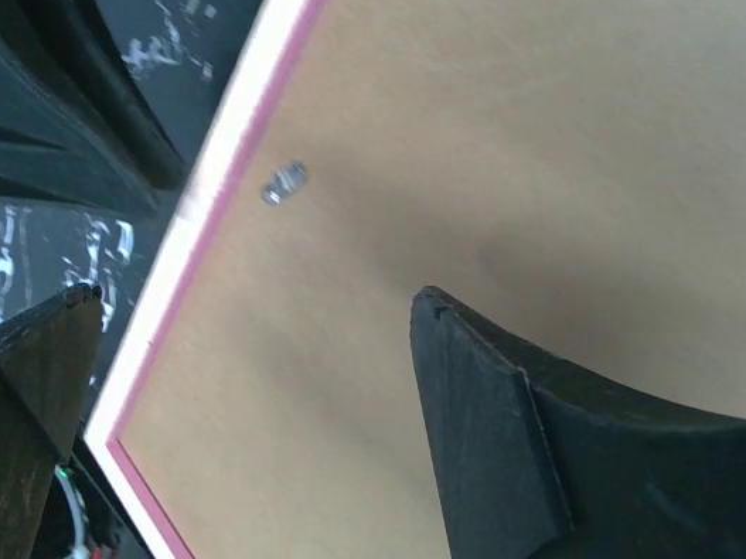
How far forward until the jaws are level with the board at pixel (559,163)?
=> 29 millimeters
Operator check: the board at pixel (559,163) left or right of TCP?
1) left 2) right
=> 2
